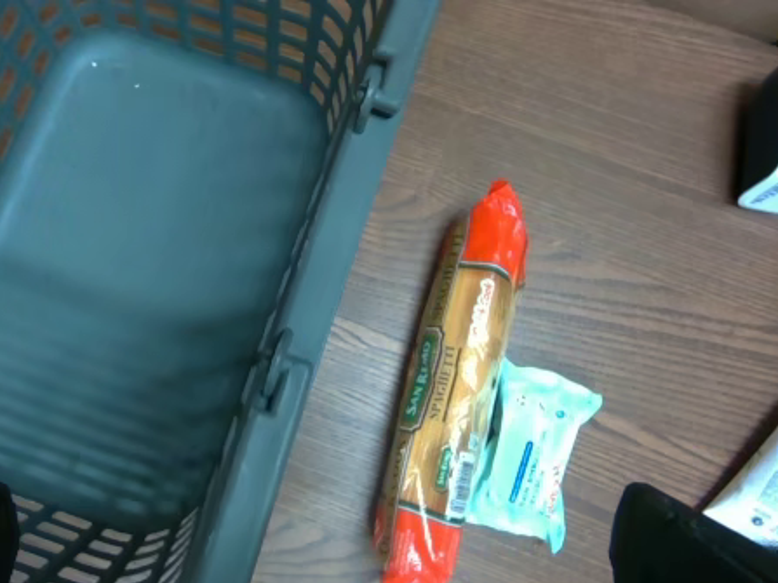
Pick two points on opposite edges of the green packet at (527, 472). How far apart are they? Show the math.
Physical span ≈ 12.3 cm
Edges: (511, 532), (555, 372)
Span in pixels = √((555 − 511)² + (532 − 372)²) = 166 px
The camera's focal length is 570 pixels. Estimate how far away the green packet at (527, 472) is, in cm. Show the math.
Depth = focal length × physical span / span in pixels = 570 × 12.3 / 166 = 42.2 cm
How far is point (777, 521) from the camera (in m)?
0.424
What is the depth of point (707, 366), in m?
0.467
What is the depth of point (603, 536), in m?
0.443
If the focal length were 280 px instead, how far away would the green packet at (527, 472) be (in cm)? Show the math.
Depth = focal length × physical span / span in pixels = 280 × 12.3 / 166 = 20.7 cm
